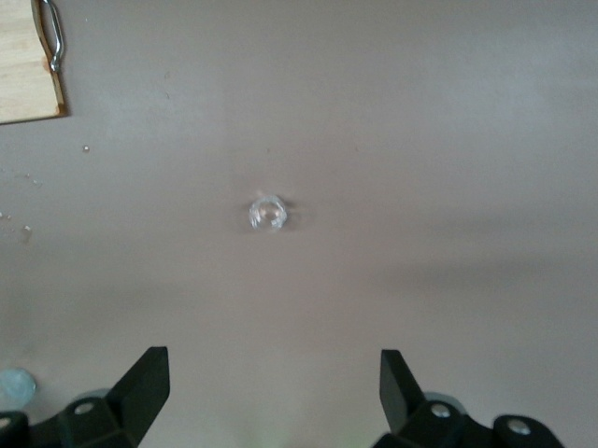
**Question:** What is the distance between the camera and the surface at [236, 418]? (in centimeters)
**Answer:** I'd estimate 64.9 centimeters.

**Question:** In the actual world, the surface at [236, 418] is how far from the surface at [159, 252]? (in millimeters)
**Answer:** Approximately 332 millimeters.

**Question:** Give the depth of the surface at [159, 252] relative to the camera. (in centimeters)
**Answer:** 58.4 centimeters or so.

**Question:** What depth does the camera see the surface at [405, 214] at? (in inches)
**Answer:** Close to 21.9 inches.

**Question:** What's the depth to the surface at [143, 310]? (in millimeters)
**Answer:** It's roughly 608 millimeters from the lens.

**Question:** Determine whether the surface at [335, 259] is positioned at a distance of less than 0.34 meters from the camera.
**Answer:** No.

